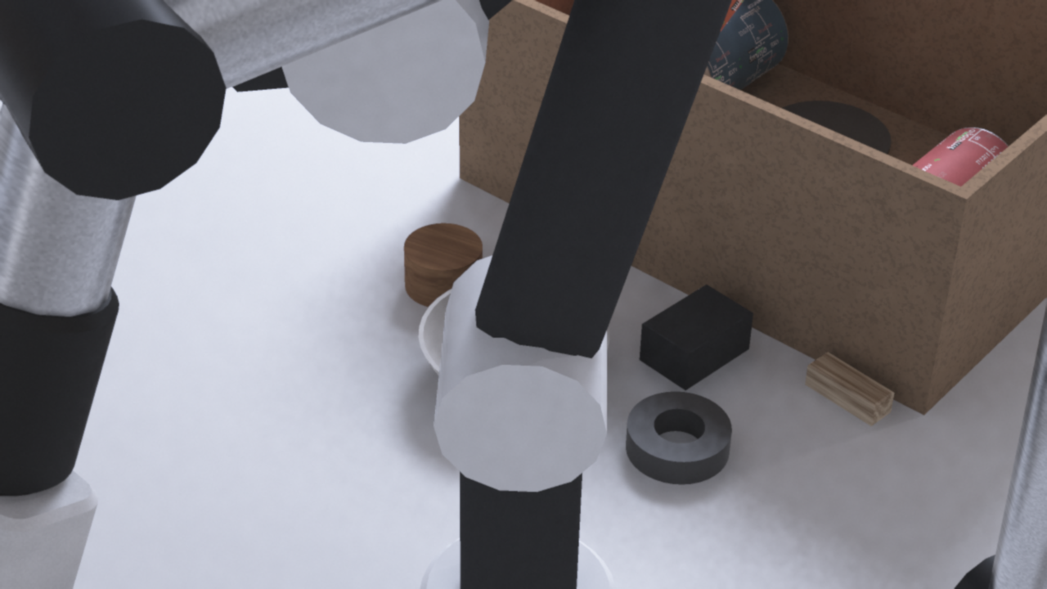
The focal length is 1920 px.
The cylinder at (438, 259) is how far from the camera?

Approximately 4.3 ft.

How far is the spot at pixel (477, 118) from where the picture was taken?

Estimated at 4.5 ft.

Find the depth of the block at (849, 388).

4.0 ft.

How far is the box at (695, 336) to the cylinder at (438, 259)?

0.6 ft or so.

